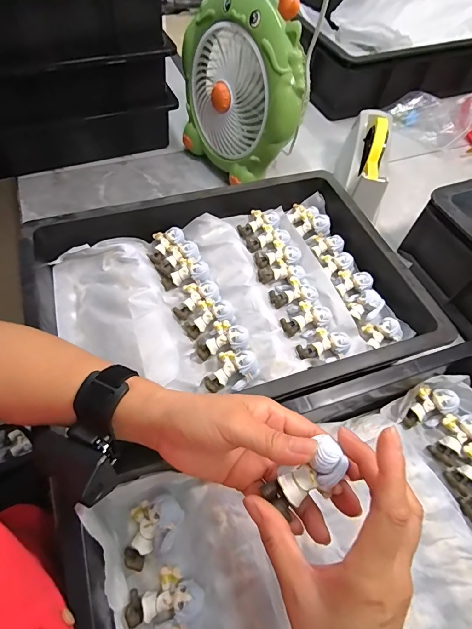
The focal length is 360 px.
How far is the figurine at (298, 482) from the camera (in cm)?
24.2
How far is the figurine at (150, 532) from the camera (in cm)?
32.6
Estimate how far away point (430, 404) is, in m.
0.393
